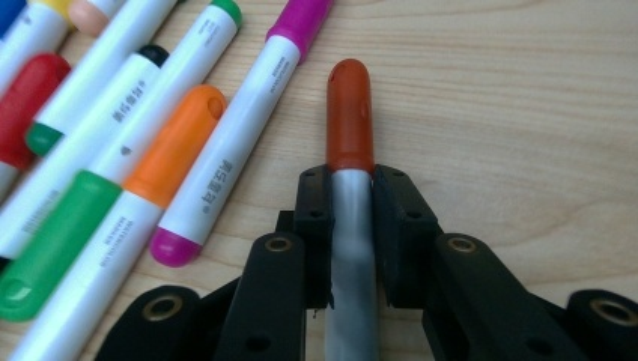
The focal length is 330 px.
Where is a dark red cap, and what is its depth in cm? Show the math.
Location: (349, 113)
Edge pixels: (327, 115), (370, 115)
Size in the image = 370 − 327 = 43 px
Physical size ≈ 1.3 cm
Distance = focal length × physical size ÷ size in the image = 330 × 1.3 ÷ 43 = 10.0 cm
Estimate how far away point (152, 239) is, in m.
0.102
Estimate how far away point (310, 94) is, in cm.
13.3
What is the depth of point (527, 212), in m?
0.112
